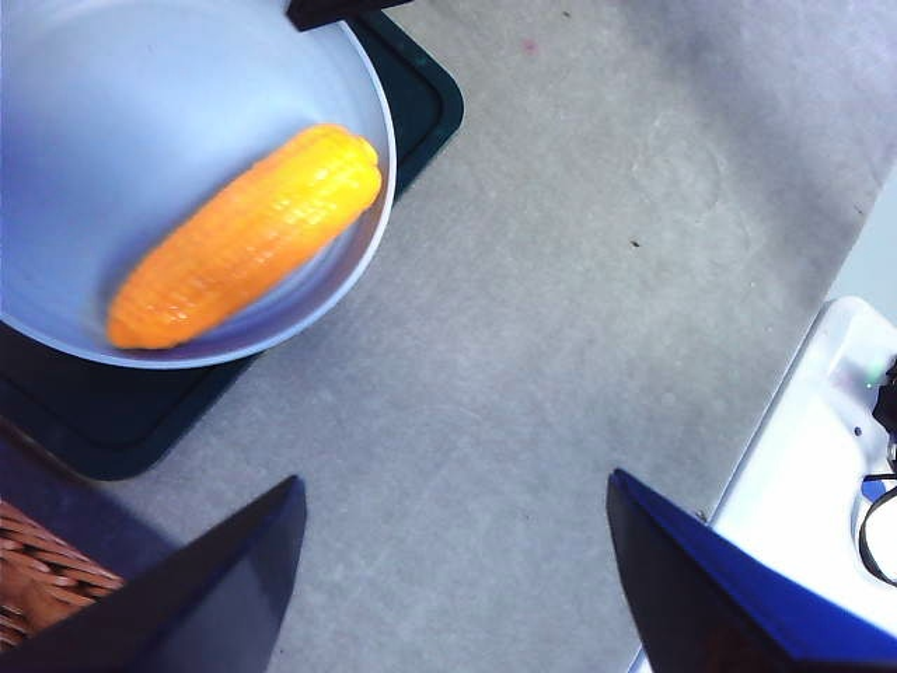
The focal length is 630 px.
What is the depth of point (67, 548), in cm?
22.1
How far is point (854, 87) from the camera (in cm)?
46.1
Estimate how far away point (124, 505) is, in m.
0.275
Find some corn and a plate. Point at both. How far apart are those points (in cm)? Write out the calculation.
Corn: at (245, 236), depth ~ 26.0 cm
Plate: at (84, 114), depth ~ 28.4 cm
Gap in the image plane ~ 9.9 cm
Depth gap = 28.4 - 26.0 = 2.4 cm
Total distance = sqrt(gap in the image plane**2 + depth gap**2) = sqrt(9.9**2 + 2.4**2) = 10.2 cm
